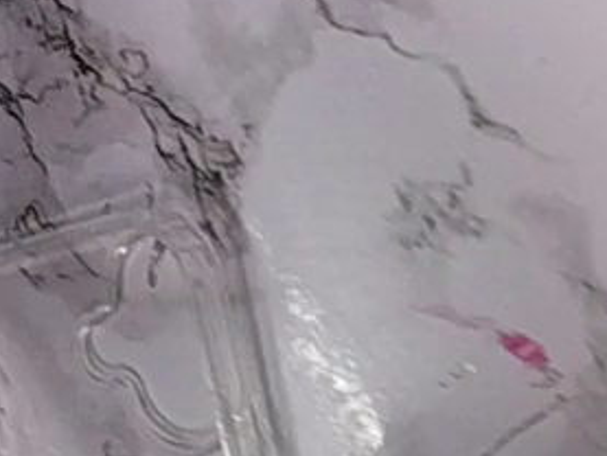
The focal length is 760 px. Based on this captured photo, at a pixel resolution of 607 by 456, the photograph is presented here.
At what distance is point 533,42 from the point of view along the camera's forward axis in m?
0.116

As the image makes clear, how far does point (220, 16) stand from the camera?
0.138 metres

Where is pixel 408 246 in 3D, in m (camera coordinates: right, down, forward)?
(0.017, 0.003, 0.125)

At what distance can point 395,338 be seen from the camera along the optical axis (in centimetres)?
12.6

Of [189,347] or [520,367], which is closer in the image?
[520,367]

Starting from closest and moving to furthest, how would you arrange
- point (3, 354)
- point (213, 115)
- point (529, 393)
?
point (529, 393) → point (213, 115) → point (3, 354)

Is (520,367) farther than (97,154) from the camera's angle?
No

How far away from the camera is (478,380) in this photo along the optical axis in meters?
0.120

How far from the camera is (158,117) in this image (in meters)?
0.143

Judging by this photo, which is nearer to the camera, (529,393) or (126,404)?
(529,393)

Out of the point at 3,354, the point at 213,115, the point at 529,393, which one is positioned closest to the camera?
the point at 529,393

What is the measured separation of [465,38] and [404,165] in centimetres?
2.4

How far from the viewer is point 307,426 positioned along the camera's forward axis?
0.132m

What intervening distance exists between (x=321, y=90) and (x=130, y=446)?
0.261 feet

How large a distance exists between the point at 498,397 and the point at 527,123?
0.045m

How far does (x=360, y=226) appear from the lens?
0.128 meters

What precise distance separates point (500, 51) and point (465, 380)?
5.5 cm

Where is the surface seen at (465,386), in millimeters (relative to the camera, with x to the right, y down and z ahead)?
(26, 26, 121)

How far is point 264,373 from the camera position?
13.5cm

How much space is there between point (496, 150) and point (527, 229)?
0.014 meters

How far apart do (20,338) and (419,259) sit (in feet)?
0.297

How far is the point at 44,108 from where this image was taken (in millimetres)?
155

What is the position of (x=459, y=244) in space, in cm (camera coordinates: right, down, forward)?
(2.5, 0.3, 12.2)
